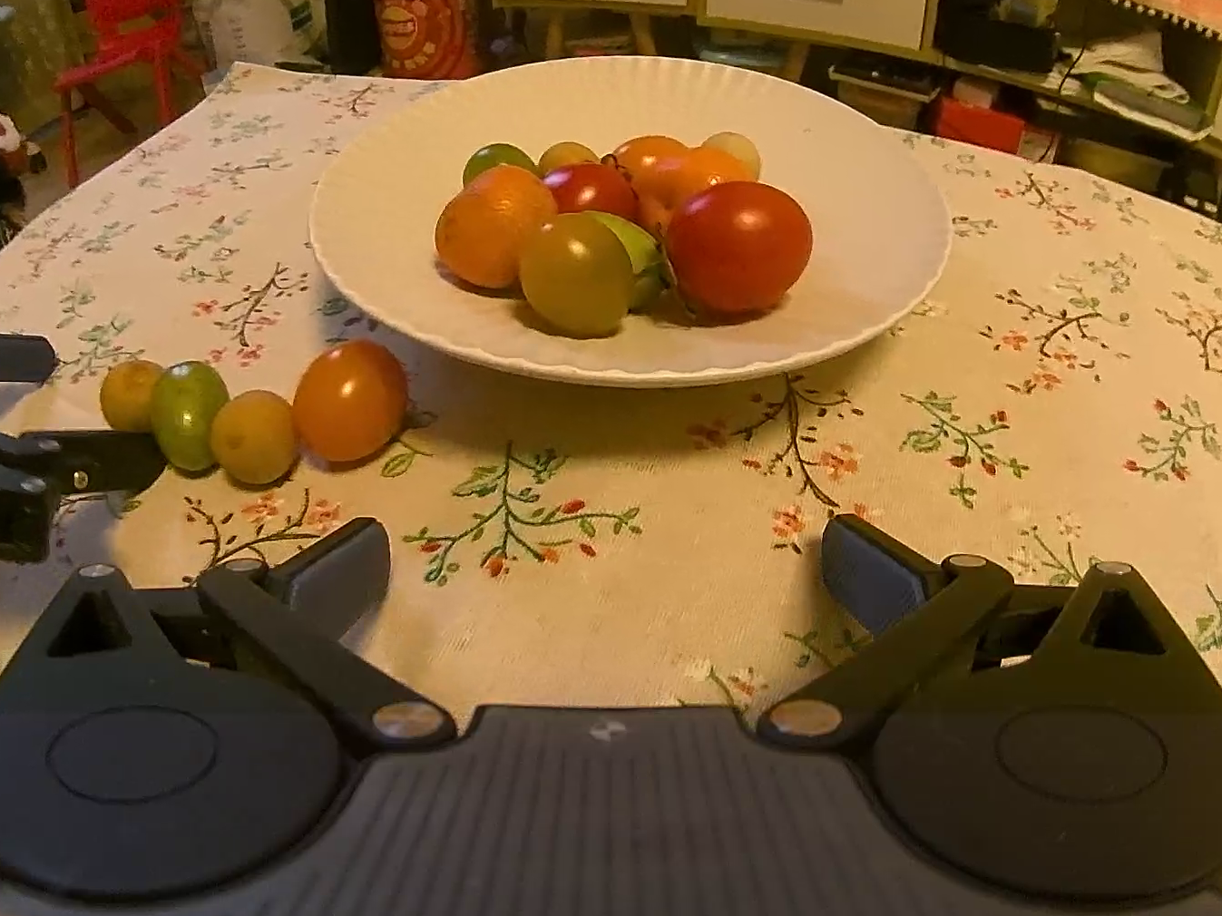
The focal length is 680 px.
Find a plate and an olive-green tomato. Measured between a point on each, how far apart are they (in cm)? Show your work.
Plate: pixel (880, 217), depth ≈ 20.8 cm
Olive-green tomato: pixel (577, 278), depth ≈ 16.3 cm
Offset in the image plane ≈ 10.2 cm
Depth offset = 20.8 − 16.3 = 4.5 cm
Distance = √(offset in the image plane² + depth offset²) = √(10.2² + 4.5²) = 11.1 cm
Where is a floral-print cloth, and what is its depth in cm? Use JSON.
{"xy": [1111, 376], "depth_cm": 18.2}
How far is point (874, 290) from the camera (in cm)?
17.4
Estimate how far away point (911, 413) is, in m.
0.179
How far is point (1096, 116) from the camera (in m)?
0.837
